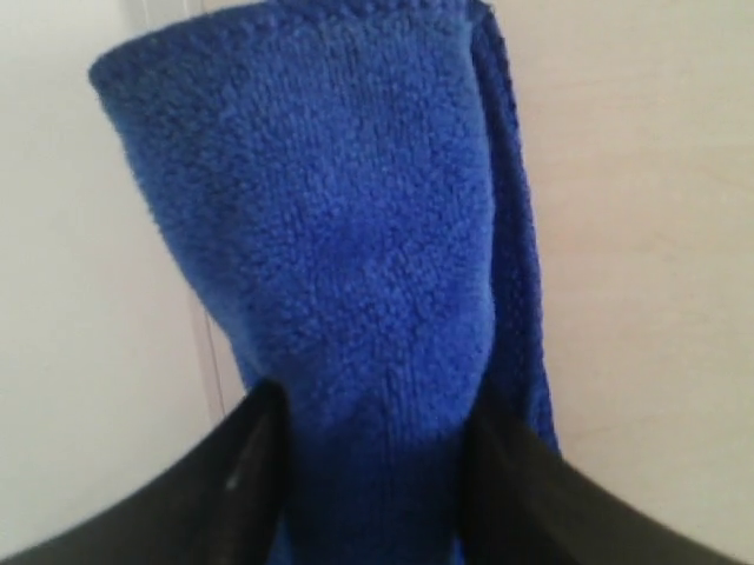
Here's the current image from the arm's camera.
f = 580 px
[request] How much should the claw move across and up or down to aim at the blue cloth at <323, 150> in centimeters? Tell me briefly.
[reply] 0.8 cm left and 5.6 cm up.
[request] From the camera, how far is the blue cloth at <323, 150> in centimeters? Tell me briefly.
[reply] Around 9.2 cm.
